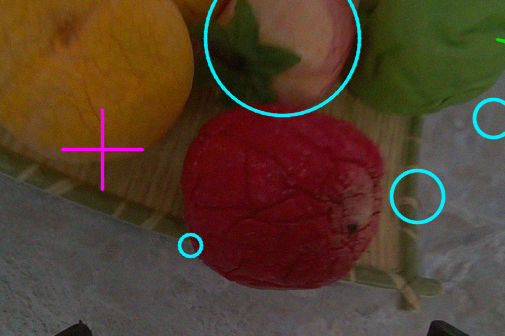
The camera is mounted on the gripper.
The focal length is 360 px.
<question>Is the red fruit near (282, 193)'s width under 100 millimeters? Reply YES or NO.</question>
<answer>YES</answer>
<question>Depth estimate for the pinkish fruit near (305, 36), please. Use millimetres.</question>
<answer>117 millimeters</answer>
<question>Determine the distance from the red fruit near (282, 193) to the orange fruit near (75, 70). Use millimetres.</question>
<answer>62 millimeters</answer>
